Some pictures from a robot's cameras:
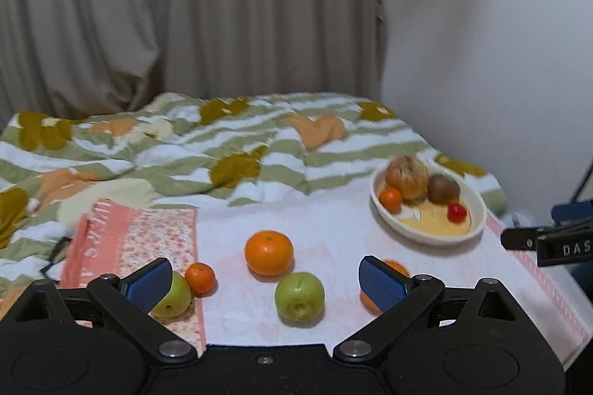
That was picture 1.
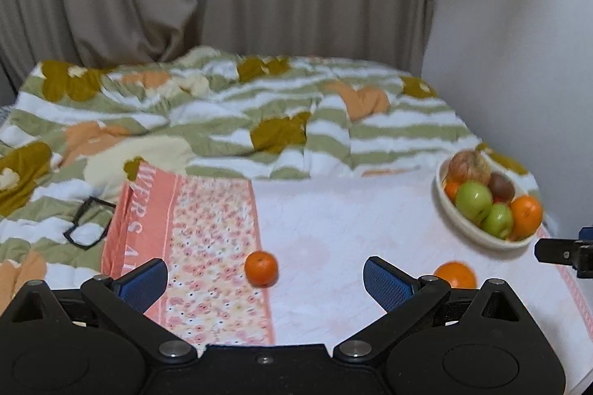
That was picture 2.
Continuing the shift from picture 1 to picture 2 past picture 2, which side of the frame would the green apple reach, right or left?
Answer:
right
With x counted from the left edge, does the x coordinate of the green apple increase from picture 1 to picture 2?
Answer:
yes
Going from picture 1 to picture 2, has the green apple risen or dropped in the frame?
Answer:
risen
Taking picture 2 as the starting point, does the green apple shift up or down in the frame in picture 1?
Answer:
down
